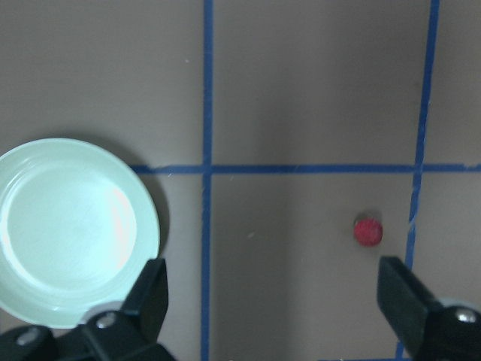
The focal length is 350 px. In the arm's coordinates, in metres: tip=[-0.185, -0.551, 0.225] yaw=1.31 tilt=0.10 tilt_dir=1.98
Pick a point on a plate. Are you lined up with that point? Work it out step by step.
Plate: at (79, 221)
Going straight down, the gripper lands at: (244, 184)
Offset right in the picture ≈ -0.179 m
Offset up in the picture ≈ -0.034 m
Picture right, in the arm's axes = (cos(yaw), sin(yaw)) = (cos(1.31), sin(1.31)) = (0.258, 0.966)
Picture up, in the arm's axes = (-sin(yaw), cos(yaw)) = (-0.966, 0.258)
Move = offset right × picture right + offset up × picture up = -0.179 × (0.258, 0.966) + (-0.034) × (-0.966, 0.258) = (-0.013, -0.182) m
Goal = tip + move = (-0.185, -0.551) + (-0.013, -0.182) = (-0.198, -0.733) m
Length of the move = √((-0.013)² + (-0.182)²) = 0.182 m
Lined up (within 0.02 m)? 0.182 ≥ 0.02, so no
